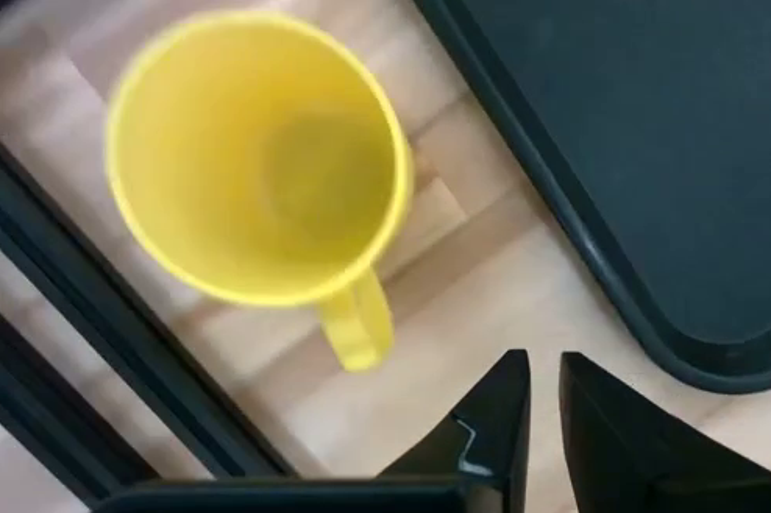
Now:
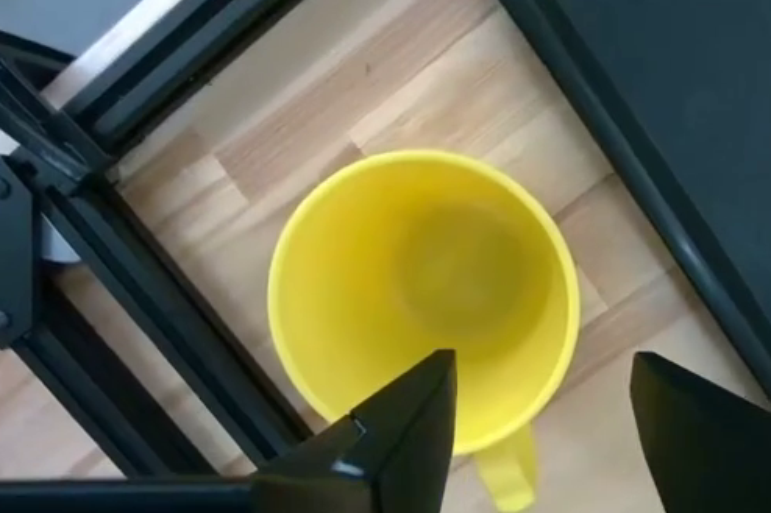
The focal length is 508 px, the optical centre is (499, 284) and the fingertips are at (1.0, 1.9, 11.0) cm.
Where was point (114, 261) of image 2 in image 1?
out of view
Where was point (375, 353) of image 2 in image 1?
[251, 253]
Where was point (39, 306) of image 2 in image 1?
out of view
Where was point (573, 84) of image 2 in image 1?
[429, 1]
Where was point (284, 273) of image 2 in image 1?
[123, 135]
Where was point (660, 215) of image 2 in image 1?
[506, 126]
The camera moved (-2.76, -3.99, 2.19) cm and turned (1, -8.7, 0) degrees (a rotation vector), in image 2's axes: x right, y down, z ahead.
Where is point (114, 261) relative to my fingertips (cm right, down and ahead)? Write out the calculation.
Same point in image 1: out of view, so can't triangulate
Depth by eye: about 22.7 cm
Right of the camera: about -17.5 cm
Down from the camera: about -1.1 cm
Offset = (right, down, depth) - fingertips = (-17.5, -1.1, 22.7) - (1.0, 1.9, 11.0) = (-18.5, -3.0, 11.7) cm
Is that point where the fingertips would close? no
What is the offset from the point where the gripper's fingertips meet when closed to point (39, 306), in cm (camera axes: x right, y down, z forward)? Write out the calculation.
Same point in image 1: out of view, so can't triangulate
Depth by eye: about 22.9 cm
Right of the camera: about -21.0 cm
Down from the camera: about 1.0 cm
Offset = (right, down, depth) - fingertips = (-21.0, 1.0, 22.9) - (1.0, 1.9, 11.0) = (-22.0, -0.9, 11.9) cm
Is that point where the fingertips would close? no
